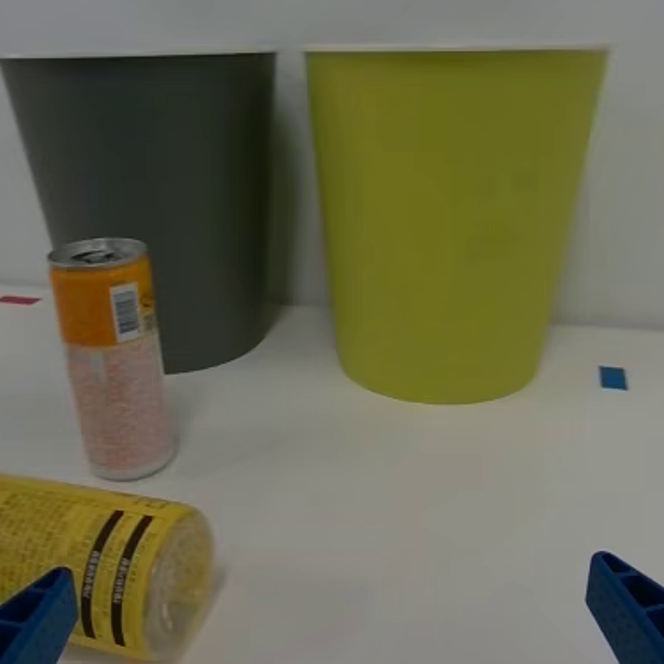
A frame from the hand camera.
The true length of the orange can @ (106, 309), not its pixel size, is 5.5 inches.
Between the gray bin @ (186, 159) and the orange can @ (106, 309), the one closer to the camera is the orange can.
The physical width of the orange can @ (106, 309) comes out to 1.9 inches.
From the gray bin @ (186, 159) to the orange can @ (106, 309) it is 6.1 inches.
